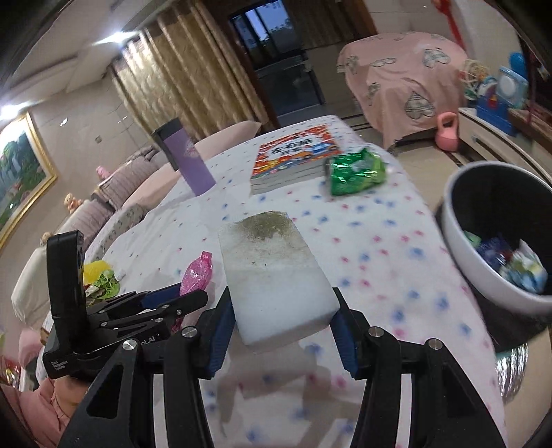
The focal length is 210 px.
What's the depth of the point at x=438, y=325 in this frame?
Around 0.12 meters
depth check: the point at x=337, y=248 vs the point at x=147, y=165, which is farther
The point at x=147, y=165
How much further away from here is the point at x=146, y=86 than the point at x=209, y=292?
Around 1.46 meters
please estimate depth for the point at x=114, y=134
Around 1.98 meters
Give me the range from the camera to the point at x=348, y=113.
Around 2.19 meters
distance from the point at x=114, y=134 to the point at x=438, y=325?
Around 3.37 meters
